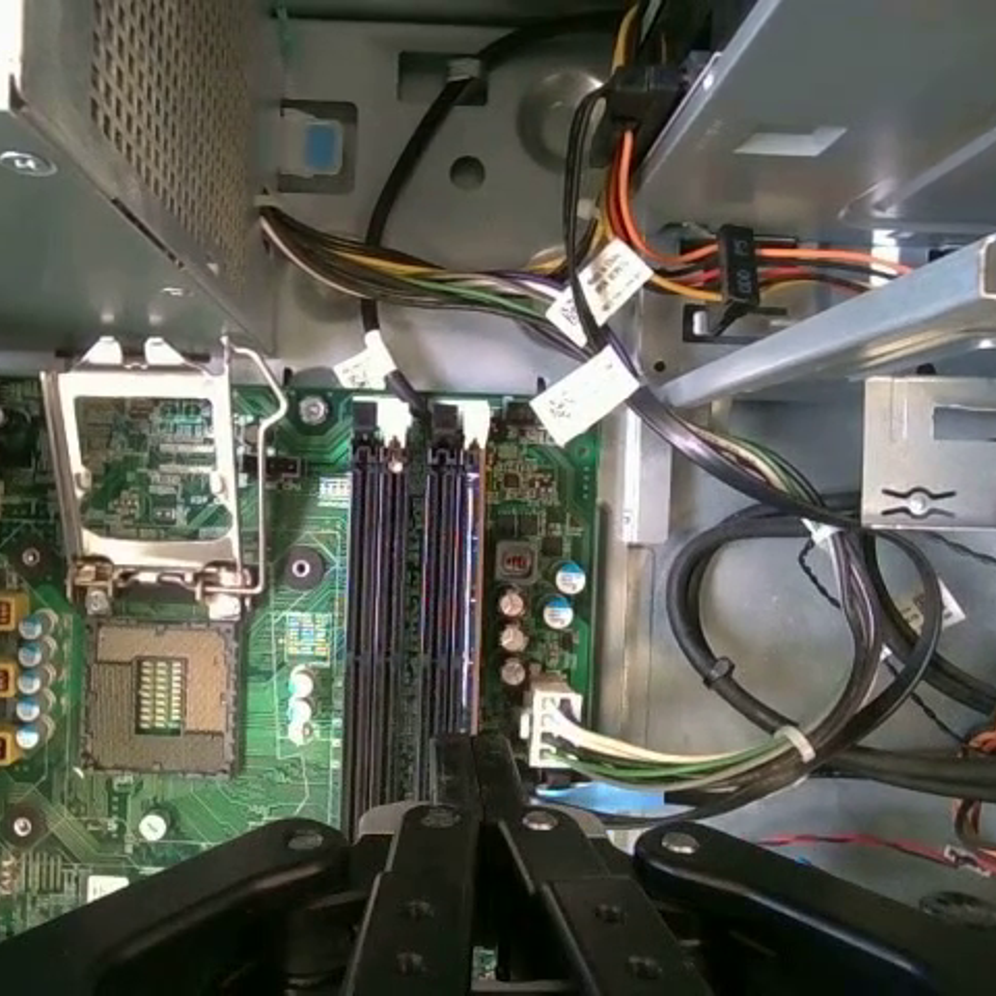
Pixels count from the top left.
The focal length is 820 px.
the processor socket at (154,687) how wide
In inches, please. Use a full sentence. Edge to edge, the processor socket at (154,687) spans 1.6in.
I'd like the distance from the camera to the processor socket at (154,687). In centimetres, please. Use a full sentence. The distance between the lens and the processor socket at (154,687) is 22.7cm.
